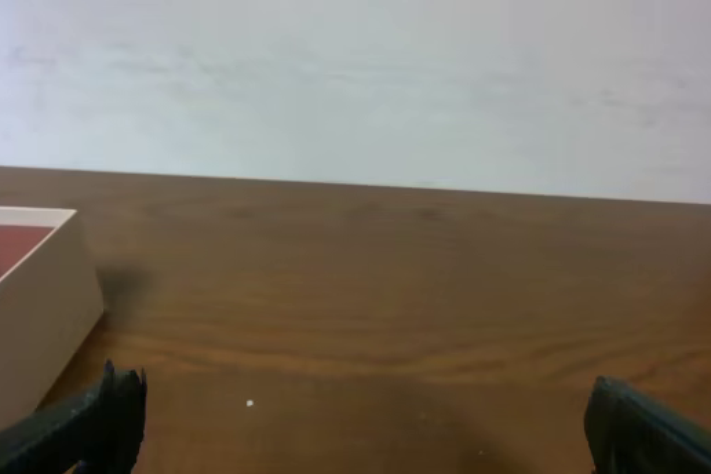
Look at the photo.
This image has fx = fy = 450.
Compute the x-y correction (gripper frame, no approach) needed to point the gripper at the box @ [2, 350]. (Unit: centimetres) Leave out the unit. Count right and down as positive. [-20.3, 8.5]
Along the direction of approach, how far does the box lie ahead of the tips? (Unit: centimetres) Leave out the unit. 12.8
